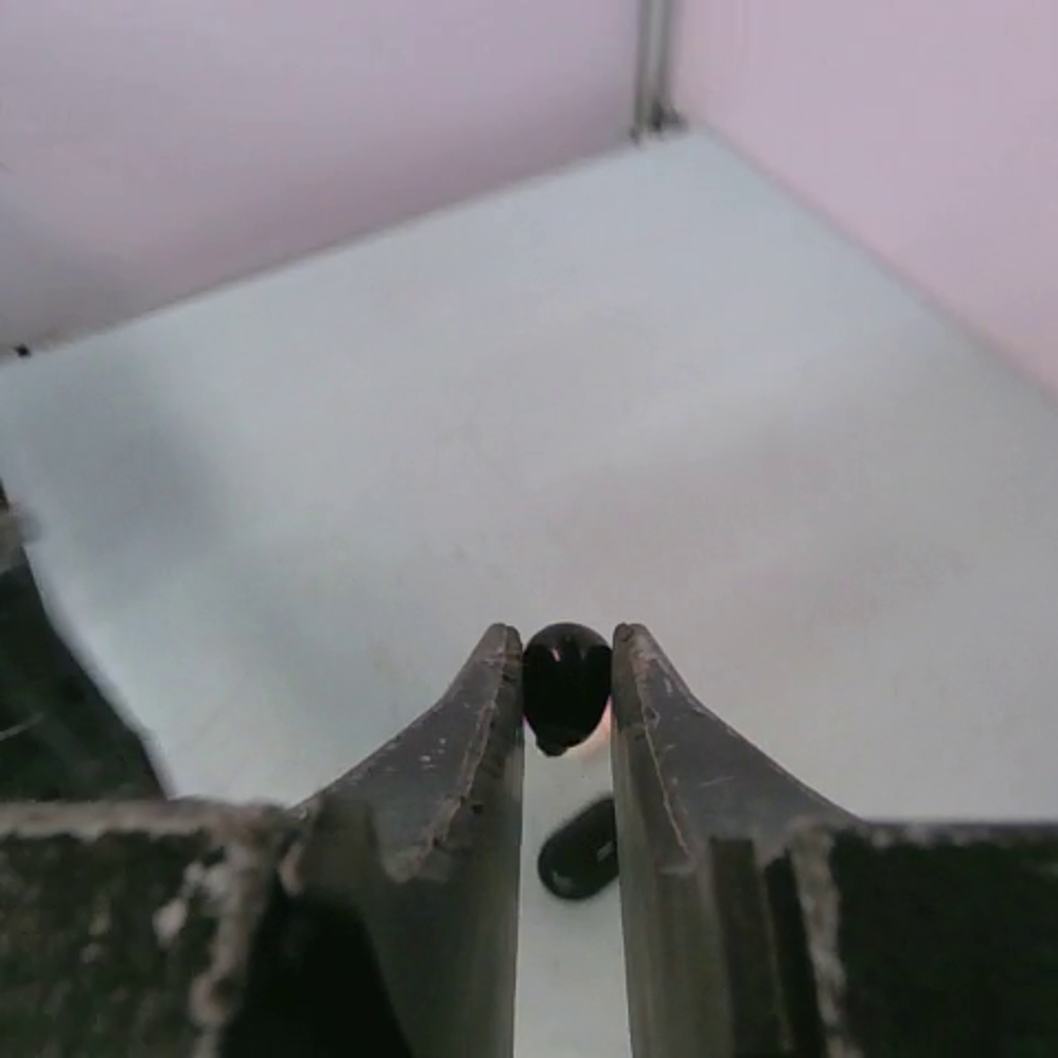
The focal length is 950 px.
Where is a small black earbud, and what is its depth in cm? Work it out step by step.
Pixel: (580, 847)
Edges: (564, 823), (607, 884)
Span in pixels = √((607 - 564)² + (884 - 823)²) = 75 px
Real span ≈ 3.7 cm
Distance from the camera = focal length × real span / span in pixels = 950 × 3.7 / 75 = 46.9 cm
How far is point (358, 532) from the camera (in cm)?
64.0
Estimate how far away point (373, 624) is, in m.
0.597
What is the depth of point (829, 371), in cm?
73.7
